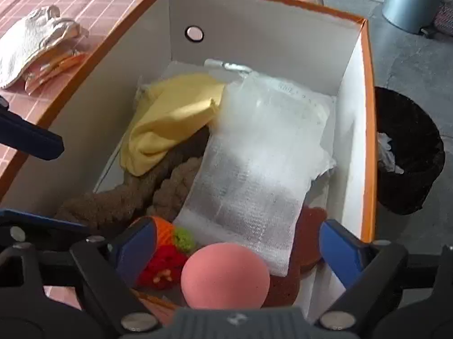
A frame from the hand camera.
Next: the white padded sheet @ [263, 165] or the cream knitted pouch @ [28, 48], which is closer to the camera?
the white padded sheet
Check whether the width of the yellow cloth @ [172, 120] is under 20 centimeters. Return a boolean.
true
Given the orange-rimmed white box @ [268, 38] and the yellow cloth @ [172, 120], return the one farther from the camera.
the orange-rimmed white box
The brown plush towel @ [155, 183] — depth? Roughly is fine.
27 centimeters
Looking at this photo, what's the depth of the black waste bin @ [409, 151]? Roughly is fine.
67 centimeters
